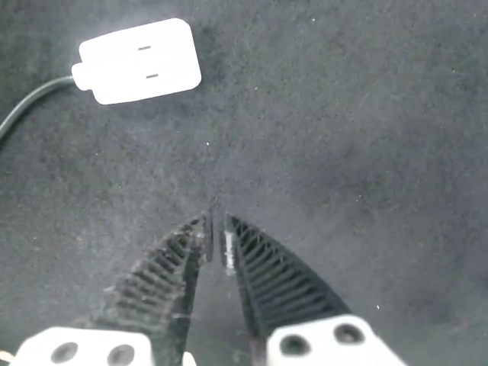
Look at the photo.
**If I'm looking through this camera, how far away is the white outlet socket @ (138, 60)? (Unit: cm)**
15.5 centimeters

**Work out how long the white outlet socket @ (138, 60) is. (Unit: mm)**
58 millimeters

